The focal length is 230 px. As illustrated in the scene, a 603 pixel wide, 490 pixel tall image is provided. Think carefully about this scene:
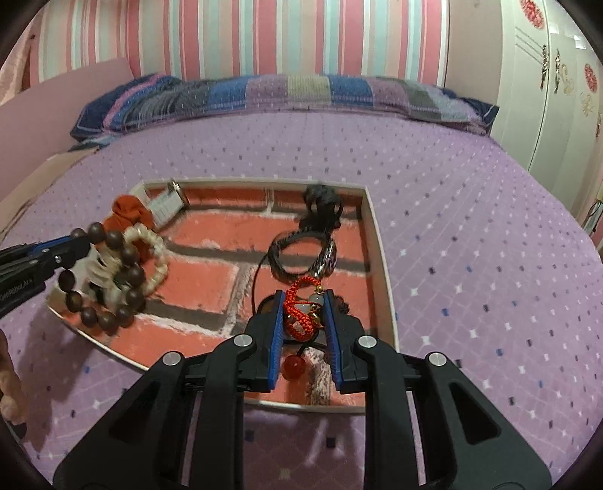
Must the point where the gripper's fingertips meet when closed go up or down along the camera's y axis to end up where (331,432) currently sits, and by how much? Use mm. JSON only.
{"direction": "down", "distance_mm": 89}

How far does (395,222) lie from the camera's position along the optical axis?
0.895ft

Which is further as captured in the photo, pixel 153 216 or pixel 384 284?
pixel 153 216

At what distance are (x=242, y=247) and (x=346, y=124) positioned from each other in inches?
22.10

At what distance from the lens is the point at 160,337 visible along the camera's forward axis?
158 mm

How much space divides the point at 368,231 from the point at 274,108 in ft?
2.416

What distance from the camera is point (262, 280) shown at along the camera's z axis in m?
0.208

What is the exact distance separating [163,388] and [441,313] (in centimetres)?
21.1

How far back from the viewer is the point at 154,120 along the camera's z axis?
78.5 cm

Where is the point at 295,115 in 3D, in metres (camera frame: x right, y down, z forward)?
(-0.018, -0.428, 0.718)

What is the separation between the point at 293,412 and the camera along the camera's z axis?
0.405 feet

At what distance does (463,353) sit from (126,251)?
304mm

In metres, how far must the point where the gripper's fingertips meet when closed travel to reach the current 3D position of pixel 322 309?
0.015

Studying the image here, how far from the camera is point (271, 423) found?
11.7 cm

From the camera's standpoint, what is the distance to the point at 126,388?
11.6 centimetres

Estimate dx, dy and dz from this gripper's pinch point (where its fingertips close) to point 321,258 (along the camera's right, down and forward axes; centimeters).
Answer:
(1.7, -2.0, 7.9)

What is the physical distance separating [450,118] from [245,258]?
1.044 metres

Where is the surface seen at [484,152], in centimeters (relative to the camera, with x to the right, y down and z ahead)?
(62.3, -29.8, 56.7)

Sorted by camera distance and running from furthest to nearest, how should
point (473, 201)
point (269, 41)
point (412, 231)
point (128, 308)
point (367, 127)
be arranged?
1. point (269, 41)
2. point (367, 127)
3. point (473, 201)
4. point (412, 231)
5. point (128, 308)

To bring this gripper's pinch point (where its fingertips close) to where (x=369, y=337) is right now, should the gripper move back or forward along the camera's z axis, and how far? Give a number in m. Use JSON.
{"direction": "back", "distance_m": 0.050}

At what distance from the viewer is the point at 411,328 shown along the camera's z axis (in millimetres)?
170

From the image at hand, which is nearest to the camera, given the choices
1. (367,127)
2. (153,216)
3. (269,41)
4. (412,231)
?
(153,216)

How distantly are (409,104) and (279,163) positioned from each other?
737mm

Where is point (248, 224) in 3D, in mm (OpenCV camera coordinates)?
(-61, -19, 268)

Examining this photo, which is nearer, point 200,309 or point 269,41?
point 200,309

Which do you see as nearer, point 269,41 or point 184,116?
point 184,116

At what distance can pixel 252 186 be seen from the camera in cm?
28.9
